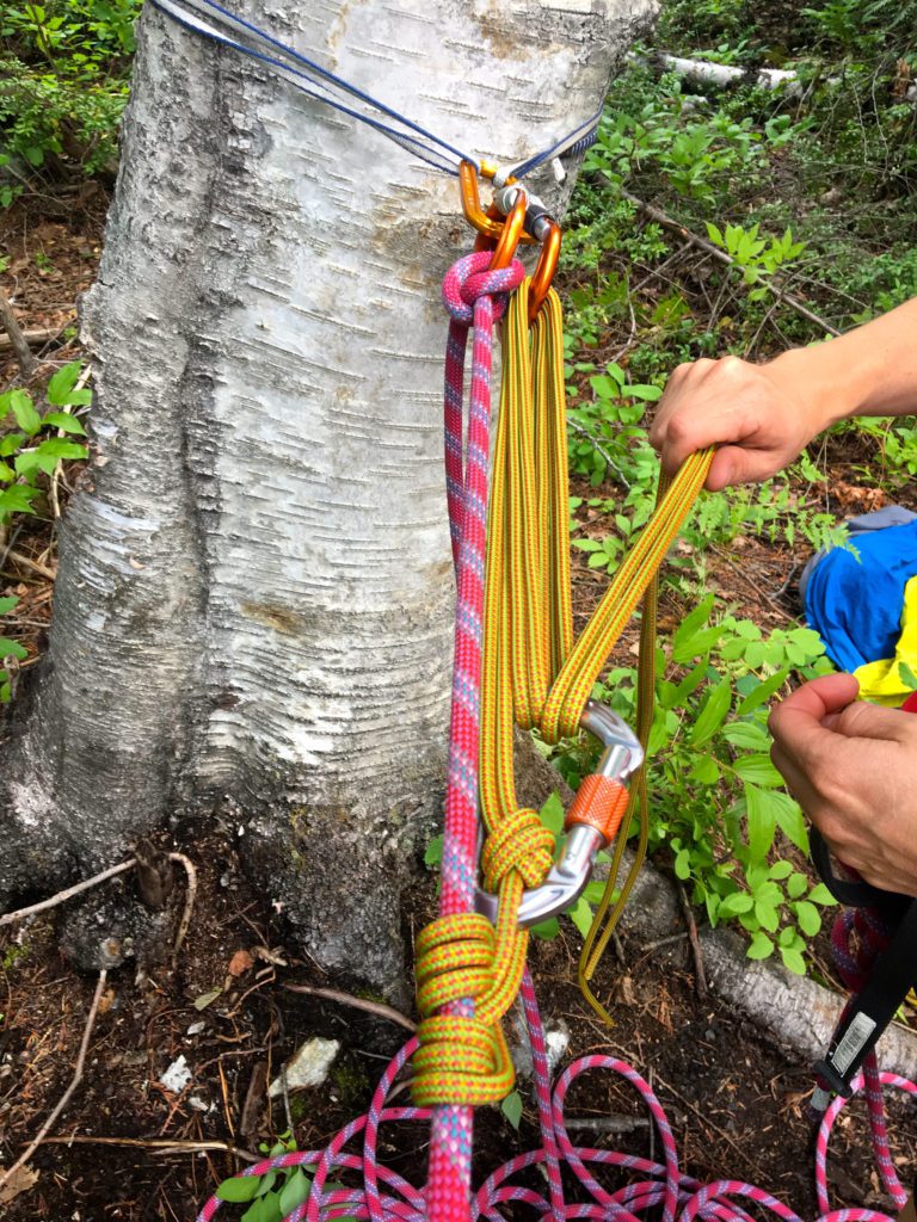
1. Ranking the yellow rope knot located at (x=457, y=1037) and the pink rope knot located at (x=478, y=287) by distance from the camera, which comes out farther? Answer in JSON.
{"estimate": "pink rope knot"}
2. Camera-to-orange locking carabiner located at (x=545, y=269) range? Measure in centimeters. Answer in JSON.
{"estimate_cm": 56.1}
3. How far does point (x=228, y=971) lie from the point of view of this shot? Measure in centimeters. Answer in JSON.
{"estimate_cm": 83.2}
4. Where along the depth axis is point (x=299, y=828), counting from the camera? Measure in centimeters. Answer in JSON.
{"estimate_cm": 83.2}
